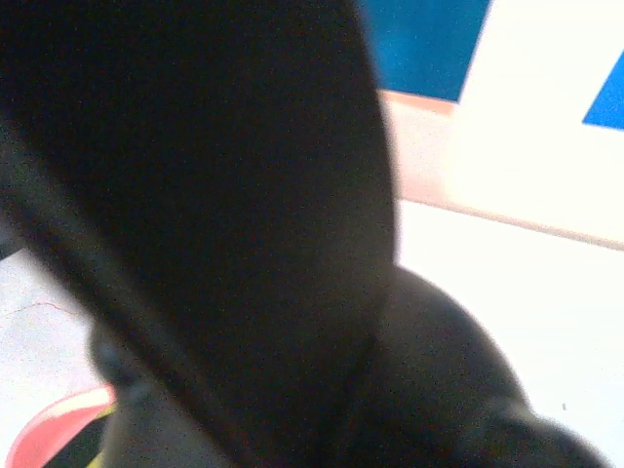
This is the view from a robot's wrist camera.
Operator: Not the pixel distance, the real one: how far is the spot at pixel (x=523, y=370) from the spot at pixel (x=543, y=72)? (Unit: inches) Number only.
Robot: 11
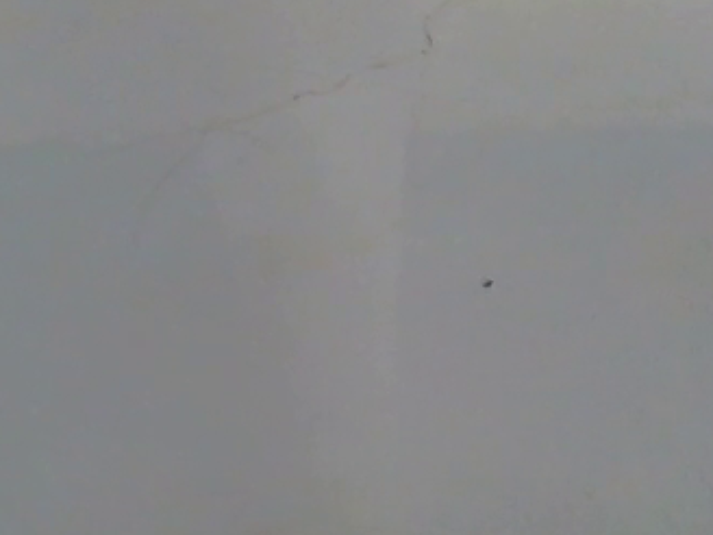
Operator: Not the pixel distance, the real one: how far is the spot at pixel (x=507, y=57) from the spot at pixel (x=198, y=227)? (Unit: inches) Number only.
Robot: 6
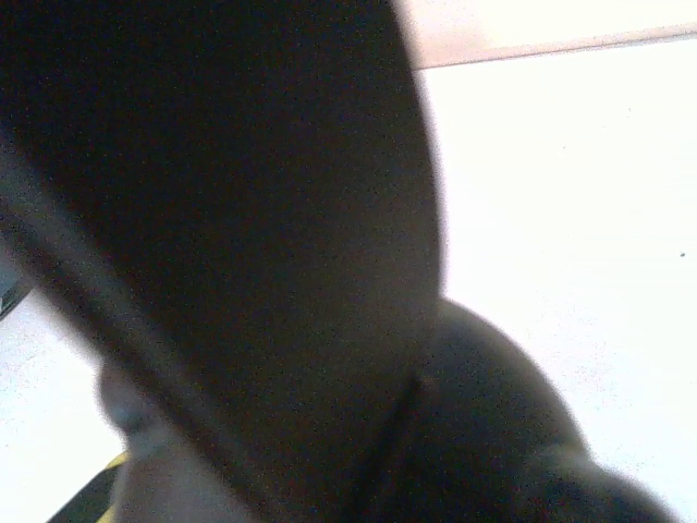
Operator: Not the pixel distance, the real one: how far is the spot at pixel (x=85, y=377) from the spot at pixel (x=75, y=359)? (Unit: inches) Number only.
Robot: 1
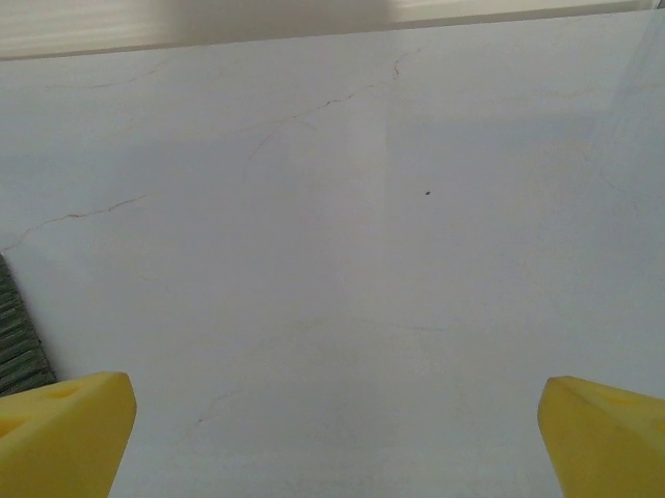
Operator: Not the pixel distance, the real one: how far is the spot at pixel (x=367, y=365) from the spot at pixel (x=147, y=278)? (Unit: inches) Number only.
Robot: 5
